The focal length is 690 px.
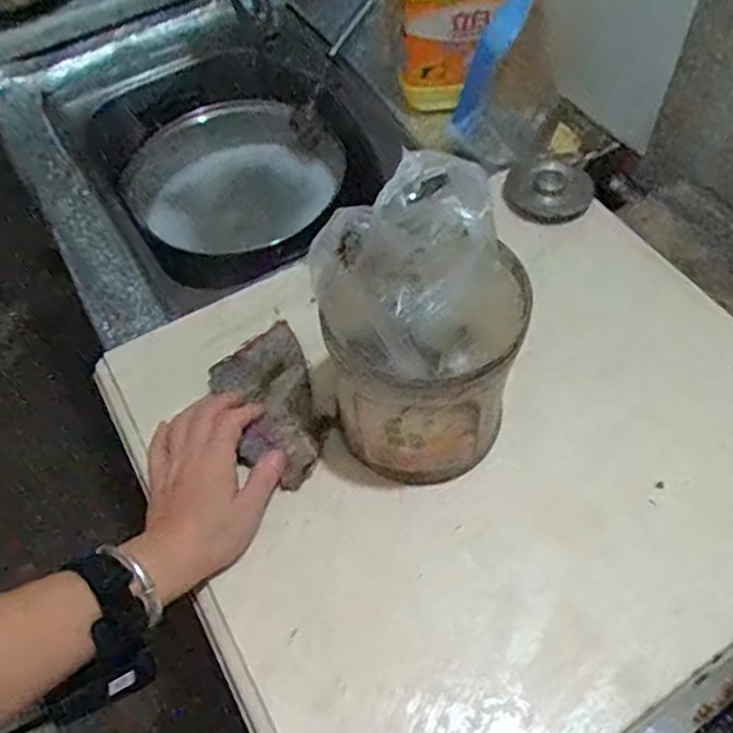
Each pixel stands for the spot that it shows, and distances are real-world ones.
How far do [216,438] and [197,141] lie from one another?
607 mm

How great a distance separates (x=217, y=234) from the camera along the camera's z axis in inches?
44.43

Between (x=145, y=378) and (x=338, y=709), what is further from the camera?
(x=145, y=378)

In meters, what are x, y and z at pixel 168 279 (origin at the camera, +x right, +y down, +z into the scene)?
(-0.250, -0.110, 0.872)

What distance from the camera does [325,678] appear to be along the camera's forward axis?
1.503 ft

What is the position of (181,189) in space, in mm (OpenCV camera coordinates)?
(-278, -266, 1034)

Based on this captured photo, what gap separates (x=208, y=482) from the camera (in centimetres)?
49.0

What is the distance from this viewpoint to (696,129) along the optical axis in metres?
0.703

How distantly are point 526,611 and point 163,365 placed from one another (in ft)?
1.205

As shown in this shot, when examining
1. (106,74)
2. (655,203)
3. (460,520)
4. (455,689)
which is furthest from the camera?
(106,74)

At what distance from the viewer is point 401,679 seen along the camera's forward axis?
1.491ft

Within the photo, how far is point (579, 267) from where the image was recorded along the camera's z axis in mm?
635

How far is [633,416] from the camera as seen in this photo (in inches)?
21.64

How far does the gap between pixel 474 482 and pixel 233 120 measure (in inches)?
26.96

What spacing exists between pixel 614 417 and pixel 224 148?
70.0cm

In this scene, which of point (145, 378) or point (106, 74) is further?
point (106, 74)

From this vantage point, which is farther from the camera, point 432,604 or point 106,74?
point 106,74

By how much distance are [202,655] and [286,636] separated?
66mm

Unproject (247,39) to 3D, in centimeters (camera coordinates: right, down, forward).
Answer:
(-17.1, -46.9, 98.9)

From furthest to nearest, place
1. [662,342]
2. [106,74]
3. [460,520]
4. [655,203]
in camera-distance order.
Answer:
1. [106,74]
2. [655,203]
3. [662,342]
4. [460,520]

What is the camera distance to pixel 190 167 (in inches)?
39.43

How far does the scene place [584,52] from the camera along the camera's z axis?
0.749m

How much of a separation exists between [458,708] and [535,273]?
362mm
